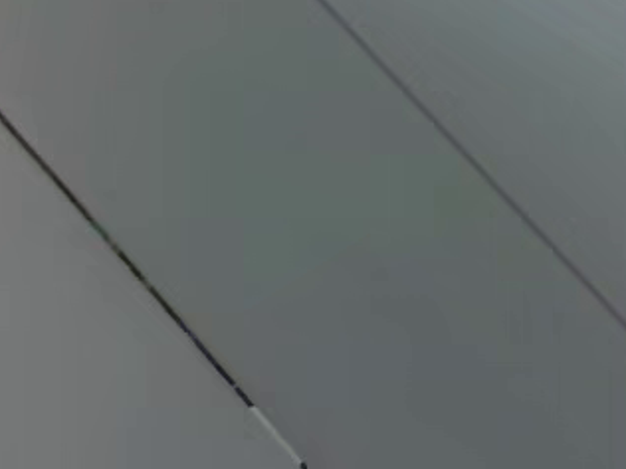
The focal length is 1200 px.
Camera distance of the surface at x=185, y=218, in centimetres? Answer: Roughly 84.6 cm.
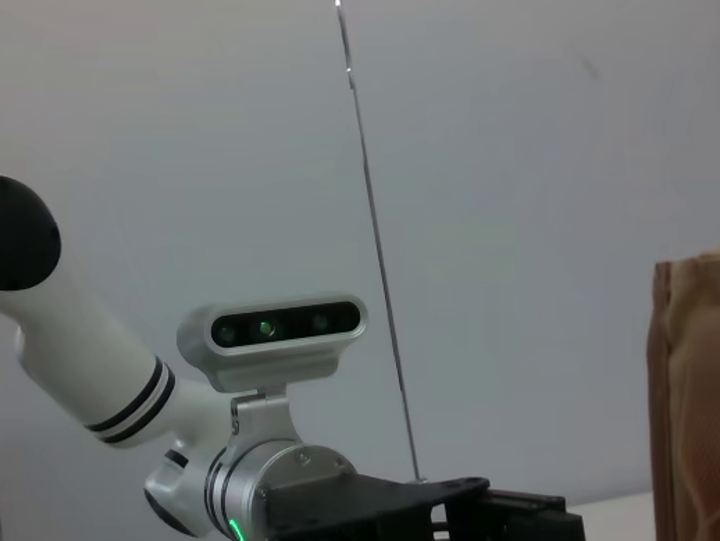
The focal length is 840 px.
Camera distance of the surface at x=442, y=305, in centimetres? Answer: Roughly 81.2 cm.
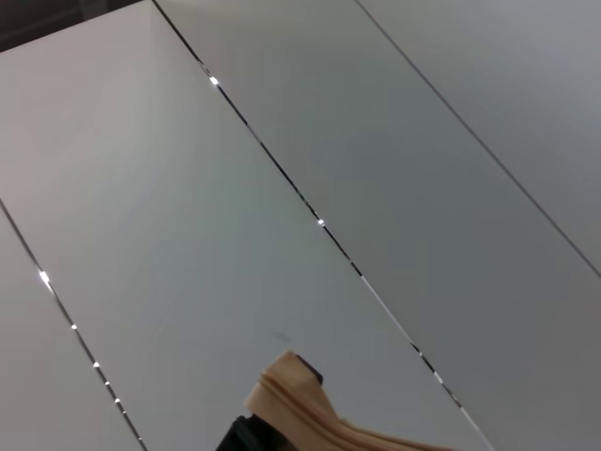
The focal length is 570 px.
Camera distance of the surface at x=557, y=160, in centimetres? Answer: Roughly 88.1 cm.
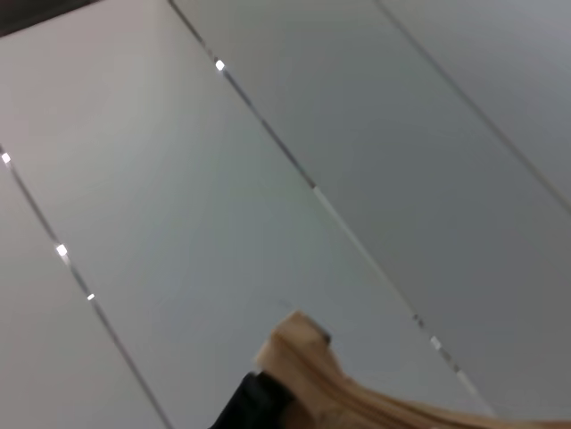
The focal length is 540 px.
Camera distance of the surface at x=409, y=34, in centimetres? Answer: Roughly 101.4 cm.
